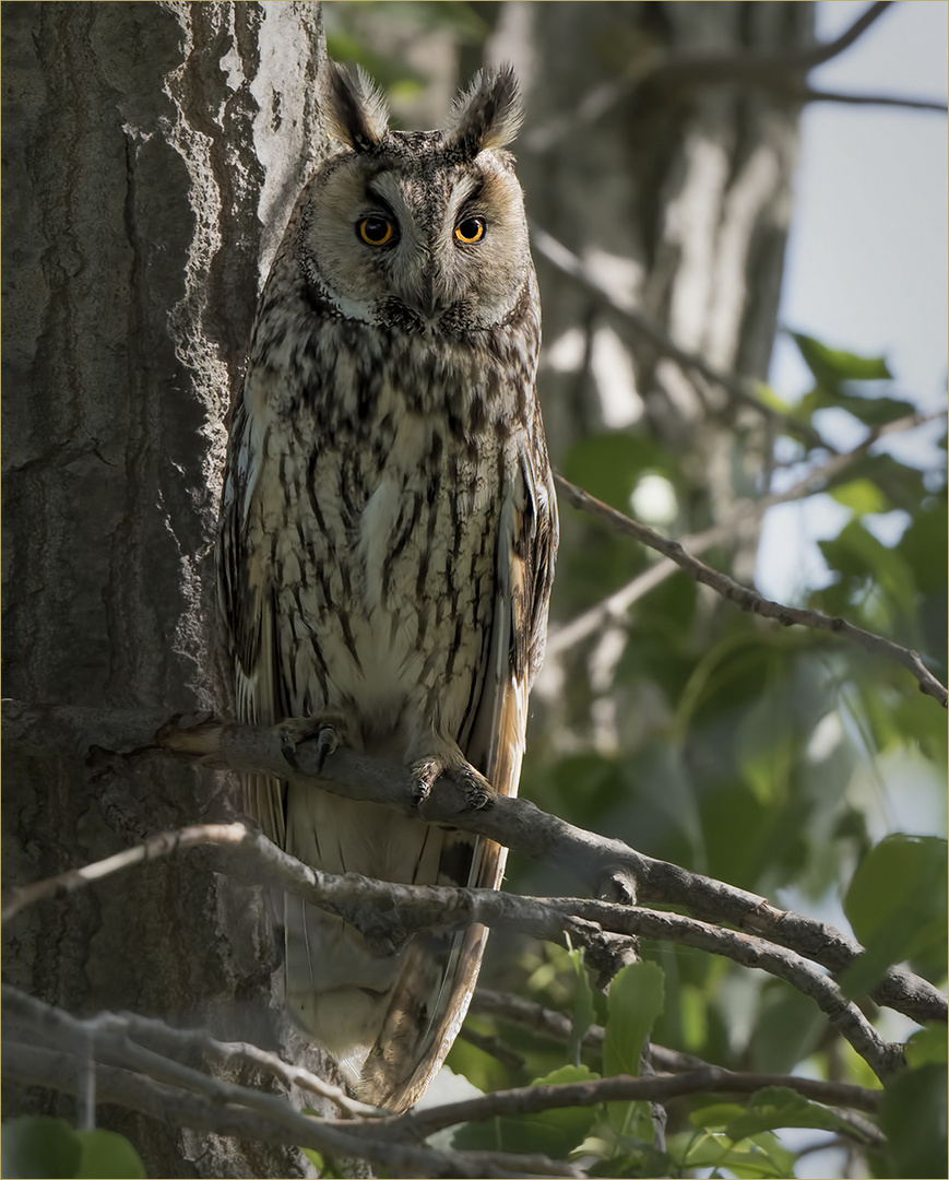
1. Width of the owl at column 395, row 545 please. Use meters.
Looks like 0.134 meters.
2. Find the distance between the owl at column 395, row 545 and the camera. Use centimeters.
Close to 75.6 centimeters.
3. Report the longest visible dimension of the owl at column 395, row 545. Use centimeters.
41.2 centimeters or so.
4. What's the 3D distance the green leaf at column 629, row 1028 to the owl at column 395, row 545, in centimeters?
I'd say 24.2 centimeters.
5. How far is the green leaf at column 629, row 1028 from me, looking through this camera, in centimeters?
Roughly 58.1 centimeters from the viewpoint.
